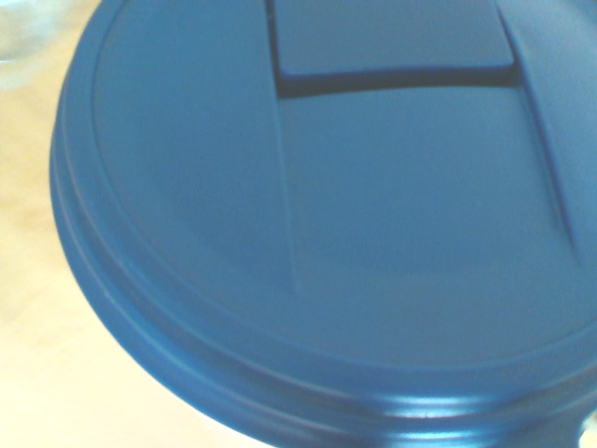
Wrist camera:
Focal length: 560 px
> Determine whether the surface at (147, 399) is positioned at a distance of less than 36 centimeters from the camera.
No.
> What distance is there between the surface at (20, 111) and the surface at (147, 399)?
My estimate is 23.6 centimeters.
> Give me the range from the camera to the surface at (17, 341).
About 41.1 centimeters.
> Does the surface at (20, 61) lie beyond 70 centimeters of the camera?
No.
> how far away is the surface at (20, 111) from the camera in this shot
About 39.4 centimeters.
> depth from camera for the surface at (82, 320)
Close to 42.8 centimeters.
